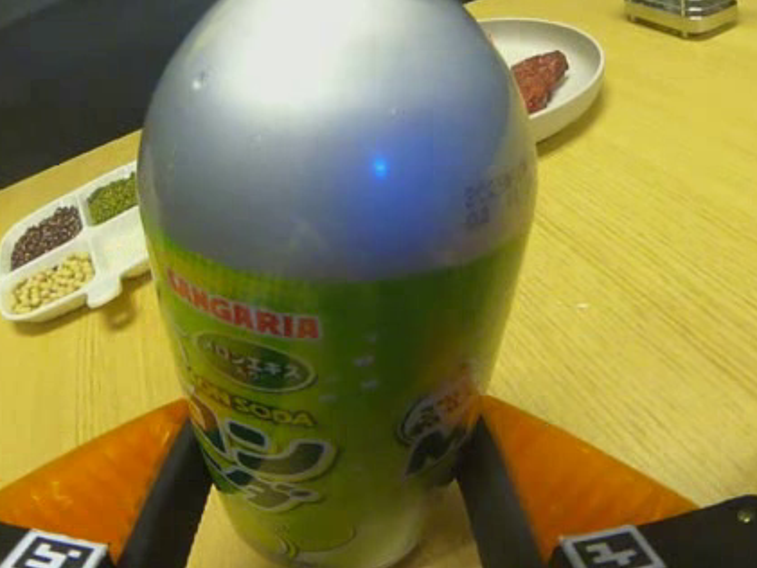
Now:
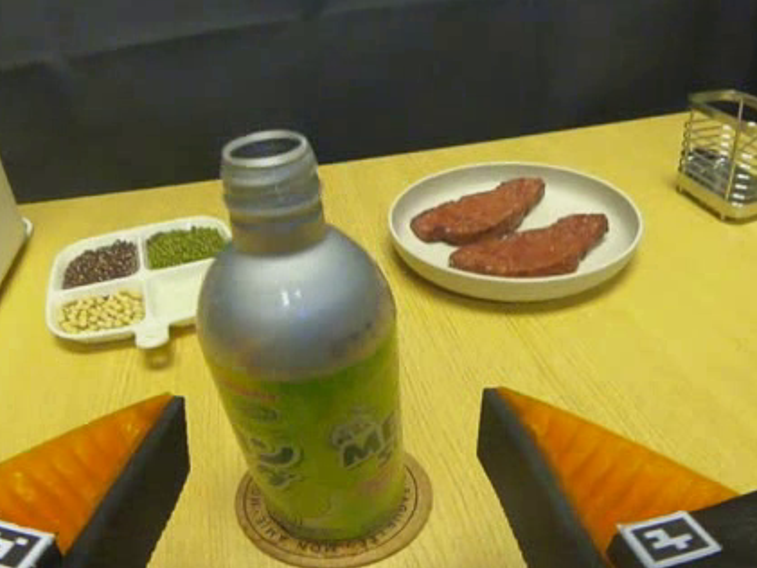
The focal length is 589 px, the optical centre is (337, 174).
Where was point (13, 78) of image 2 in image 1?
out of view
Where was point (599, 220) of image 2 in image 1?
[556, 57]
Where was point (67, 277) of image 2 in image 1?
[13, 259]
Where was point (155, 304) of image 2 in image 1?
[104, 259]
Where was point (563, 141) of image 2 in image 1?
[499, 0]
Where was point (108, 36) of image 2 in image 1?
[1, 11]
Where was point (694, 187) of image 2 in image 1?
[647, 12]
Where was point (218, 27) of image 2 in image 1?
out of view
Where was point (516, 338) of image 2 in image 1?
hidden
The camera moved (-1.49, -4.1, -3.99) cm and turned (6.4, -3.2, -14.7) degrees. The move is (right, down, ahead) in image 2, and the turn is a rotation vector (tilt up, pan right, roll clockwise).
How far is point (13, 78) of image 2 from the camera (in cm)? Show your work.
Match in image 1: out of view, so can't triangulate
Estimated depth ≈ 61.7 cm
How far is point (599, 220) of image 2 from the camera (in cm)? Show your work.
Match in image 1: (556, 57)
Lens distortion: too large to triangulate
Estimated depth ≈ 41.4 cm
